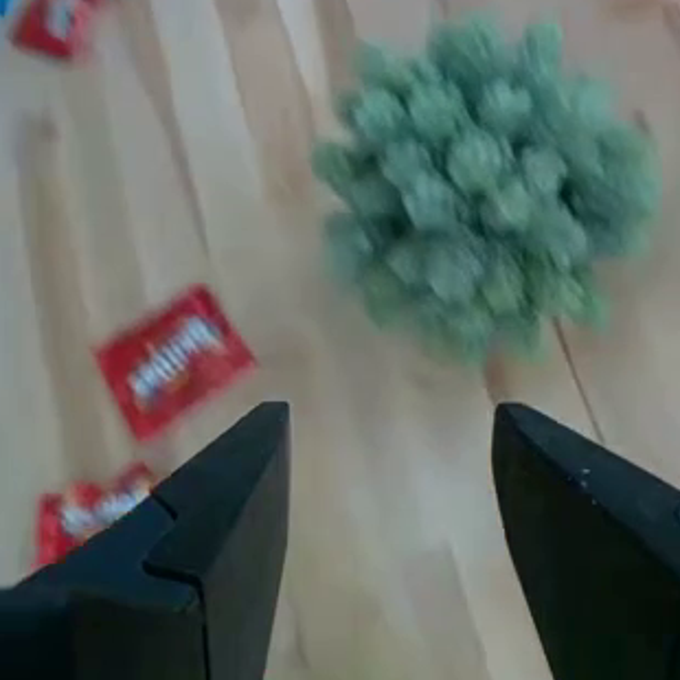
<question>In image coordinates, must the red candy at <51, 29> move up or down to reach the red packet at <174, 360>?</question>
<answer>Down.</answer>
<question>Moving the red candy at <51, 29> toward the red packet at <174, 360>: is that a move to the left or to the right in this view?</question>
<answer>Right.</answer>
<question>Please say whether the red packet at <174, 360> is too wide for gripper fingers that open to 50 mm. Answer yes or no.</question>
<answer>Yes.</answer>
